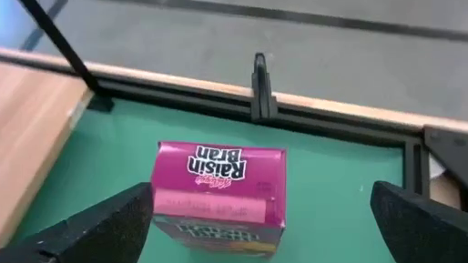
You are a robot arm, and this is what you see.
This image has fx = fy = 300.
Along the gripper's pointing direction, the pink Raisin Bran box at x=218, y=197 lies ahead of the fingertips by 0.029m.
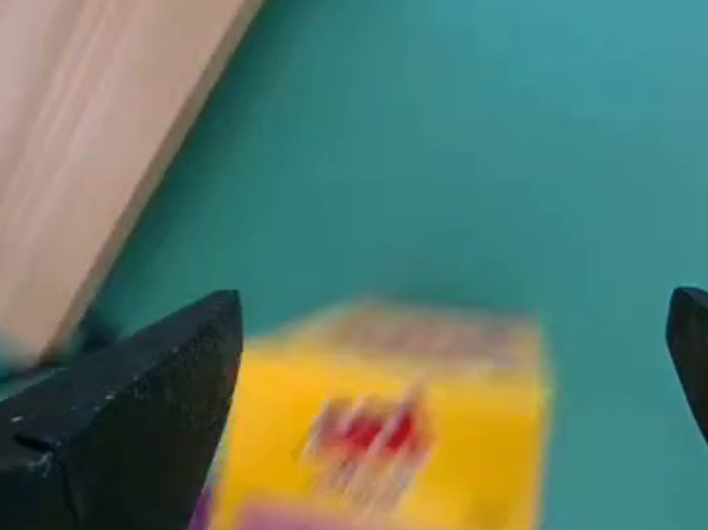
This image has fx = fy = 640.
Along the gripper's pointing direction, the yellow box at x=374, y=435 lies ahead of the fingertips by 0.009m.
